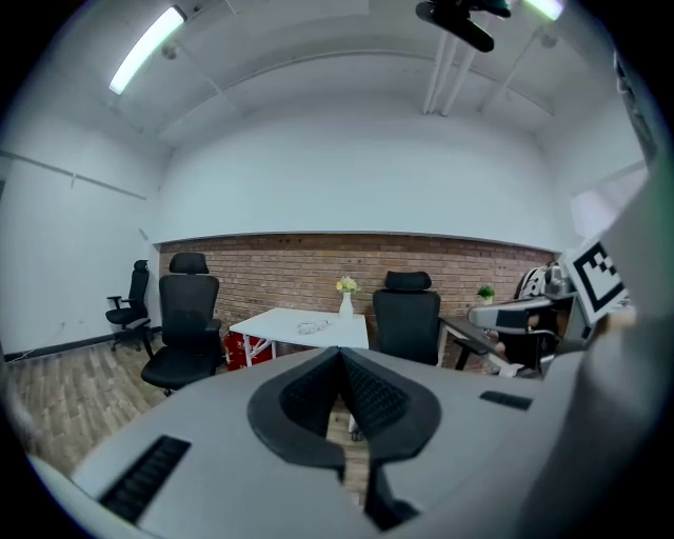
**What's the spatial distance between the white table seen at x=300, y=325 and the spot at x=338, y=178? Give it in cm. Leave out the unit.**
116.0

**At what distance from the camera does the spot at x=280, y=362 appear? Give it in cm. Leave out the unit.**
8.4

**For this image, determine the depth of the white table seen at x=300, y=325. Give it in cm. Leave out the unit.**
84.6

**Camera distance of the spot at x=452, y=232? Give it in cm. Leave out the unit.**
109.3

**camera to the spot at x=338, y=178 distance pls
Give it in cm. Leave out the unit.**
122.4

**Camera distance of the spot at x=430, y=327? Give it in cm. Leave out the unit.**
102.6

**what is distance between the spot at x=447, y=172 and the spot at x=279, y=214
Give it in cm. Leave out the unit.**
151.1

